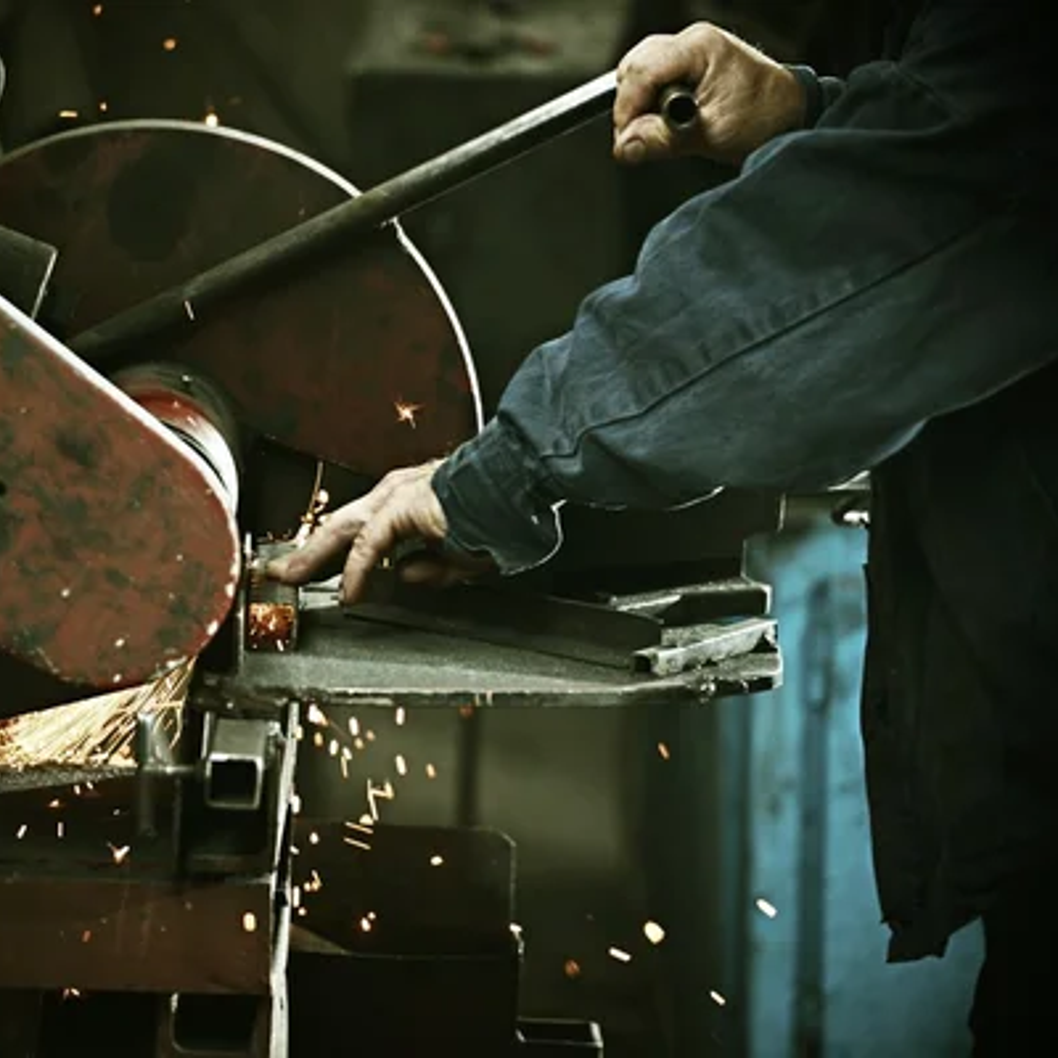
**Question:** Could you estimate how far the jacket cuff at (498,501) is from the camera?
a) 3.5 meters b) 0.9 meters c) 6.9 meters d) 1.7 meters
**Answer:** d)

**Question:** How far into the scene is the spot at (794,19), counting from the camera?
a) 2.6 meters b) 1.8 meters
**Answer:** a)

**Question:** In this image, is the metal plate at (453,673) over 1.2 meters away from the camera?
a) Yes b) No
**Answer:** a)

**Question:** what is distance of the spot at (482,286) to the camera
a) 11.5 meters b) 4.3 meters c) 7.1 meters d) 2.7 meters
**Answer:** d)

**Question:** Compute the norm of the vector from the spot at (482,286) to the jacket cuff at (498,501).
a) 1.0 meters b) 1.6 meters
**Answer:** a)

